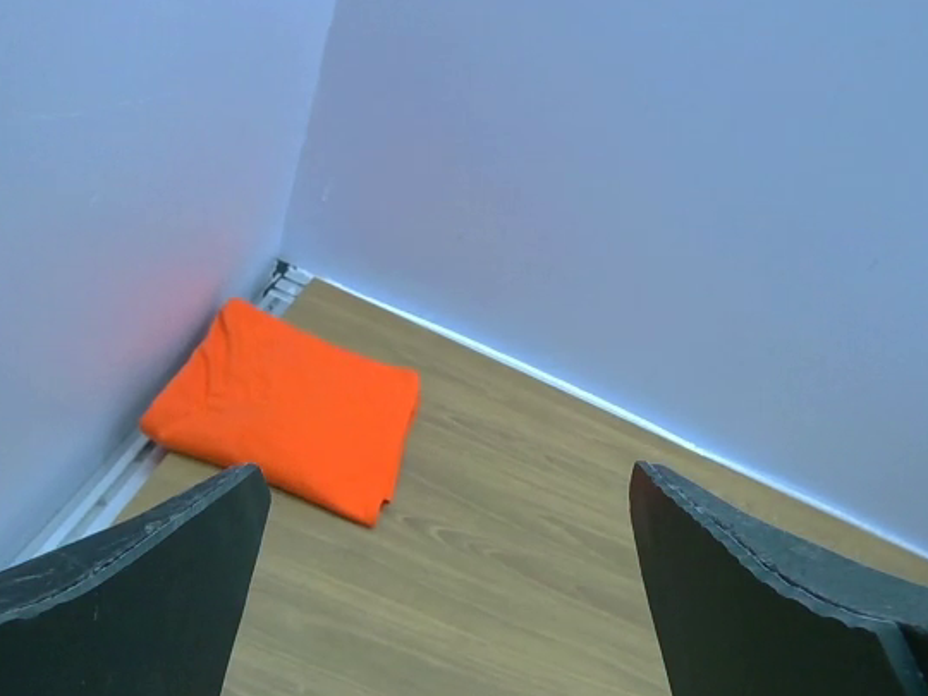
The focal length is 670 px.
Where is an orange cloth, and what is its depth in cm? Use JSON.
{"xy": [272, 397], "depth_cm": 66.9}
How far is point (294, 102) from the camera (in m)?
0.716
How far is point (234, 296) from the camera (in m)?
0.783
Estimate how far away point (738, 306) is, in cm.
82.6
